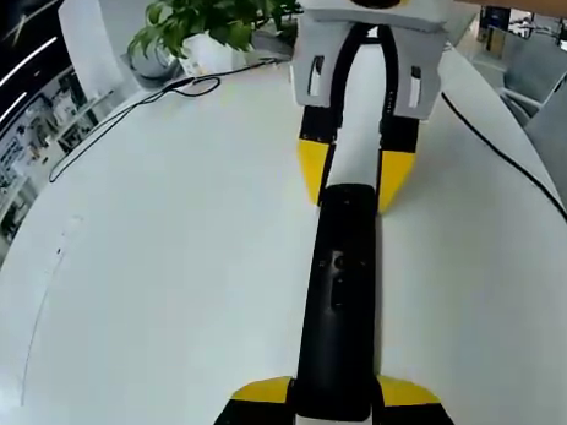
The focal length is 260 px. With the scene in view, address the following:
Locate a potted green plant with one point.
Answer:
(221, 1)

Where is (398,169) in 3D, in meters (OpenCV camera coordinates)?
(0.072, -0.029, 0.153)

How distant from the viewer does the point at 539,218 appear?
0.138 meters

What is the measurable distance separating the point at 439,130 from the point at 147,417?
371mm

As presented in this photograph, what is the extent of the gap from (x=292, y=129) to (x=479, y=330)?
263mm

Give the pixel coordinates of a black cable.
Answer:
(127, 105)

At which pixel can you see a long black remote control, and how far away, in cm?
(336, 301), 11.8 cm

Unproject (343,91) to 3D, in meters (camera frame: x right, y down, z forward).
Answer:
(0.035, -0.080, 0.153)

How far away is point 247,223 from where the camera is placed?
20.4 cm

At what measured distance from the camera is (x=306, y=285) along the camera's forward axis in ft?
0.514

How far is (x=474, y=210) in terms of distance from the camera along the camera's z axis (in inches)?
6.36

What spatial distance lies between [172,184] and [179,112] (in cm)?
24.2

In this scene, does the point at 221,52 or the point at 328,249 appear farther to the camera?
the point at 221,52

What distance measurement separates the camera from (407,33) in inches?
4.48

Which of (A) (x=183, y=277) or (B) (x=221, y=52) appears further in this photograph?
(B) (x=221, y=52)

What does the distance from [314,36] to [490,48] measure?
6.742ft

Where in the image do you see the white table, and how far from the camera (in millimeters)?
[152, 301], 178 millimeters

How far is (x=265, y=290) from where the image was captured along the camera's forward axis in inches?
6.37

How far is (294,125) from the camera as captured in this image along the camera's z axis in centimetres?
29.0

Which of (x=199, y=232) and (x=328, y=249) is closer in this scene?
(x=328, y=249)

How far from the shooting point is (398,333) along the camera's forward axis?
0.122m
